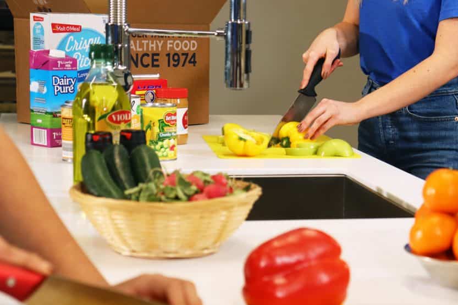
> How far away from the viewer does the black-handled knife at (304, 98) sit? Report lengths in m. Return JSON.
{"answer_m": 2.74}
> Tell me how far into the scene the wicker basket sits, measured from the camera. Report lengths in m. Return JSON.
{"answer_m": 1.61}
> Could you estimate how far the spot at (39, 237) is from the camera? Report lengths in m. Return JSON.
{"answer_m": 1.47}
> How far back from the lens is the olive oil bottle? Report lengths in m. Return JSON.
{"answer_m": 1.99}
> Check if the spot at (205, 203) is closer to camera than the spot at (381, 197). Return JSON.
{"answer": true}
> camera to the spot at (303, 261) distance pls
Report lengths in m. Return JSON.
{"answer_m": 1.46}
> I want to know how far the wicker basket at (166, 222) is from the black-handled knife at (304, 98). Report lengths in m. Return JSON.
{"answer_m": 1.17}
